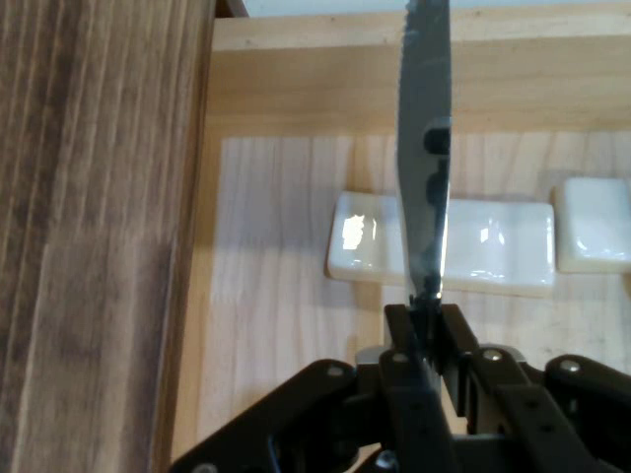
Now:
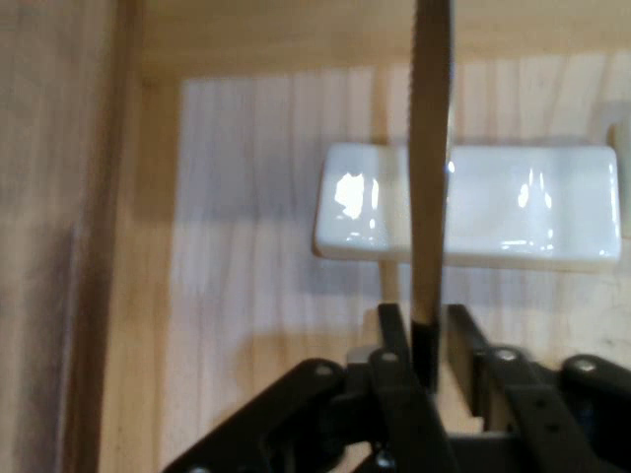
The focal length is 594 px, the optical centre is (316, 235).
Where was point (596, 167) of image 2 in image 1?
[538, 218]
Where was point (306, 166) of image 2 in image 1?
[320, 208]
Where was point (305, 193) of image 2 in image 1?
[319, 229]
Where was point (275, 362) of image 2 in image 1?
[293, 360]
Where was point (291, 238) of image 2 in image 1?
[307, 263]
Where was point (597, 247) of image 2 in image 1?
[539, 277]
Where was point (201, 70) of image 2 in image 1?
[242, 131]
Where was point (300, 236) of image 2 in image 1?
[315, 261]
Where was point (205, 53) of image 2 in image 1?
[247, 119]
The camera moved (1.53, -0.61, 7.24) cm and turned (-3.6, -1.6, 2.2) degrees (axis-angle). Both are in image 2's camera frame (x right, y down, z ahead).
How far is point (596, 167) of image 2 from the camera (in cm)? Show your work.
Same point in image 1: (538, 218)
Lens distortion: small
Without the rotation = (538, 218) rotated by (3.6, 1.6, -2.2) degrees = (557, 171)
Parallax in x = 557 - 596 = -39 px
Pixels from centre = 557 - 316 = 241 px
Depth = (focal length × move right - pixels from centre × move ahead) / parallax = (594 × 1.53 - 241 × 7.24) / (-39) = (908.82 - 1744.84) / (-39) = -836.02 / (-39) = 21.4 cm
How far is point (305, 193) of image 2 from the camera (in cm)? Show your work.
Same point in image 1: (319, 229)
Lens distortion: small
Without the rotation = (319, 229) rotated by (3.6, 1.6, -2.2) degrees = (335, 191)
Parallax in x = 335 - 305 = 30 px
Pixels from centre = 335 - 316 = 19 px
Depth = (focal length × move right - pixels from centre × move ahead) / parallax = (594 × 1.53 - 19 × 7.24) / 30 = (908.82 - 137.56) / 30 = 771.26 / 30 = 25.7 cm
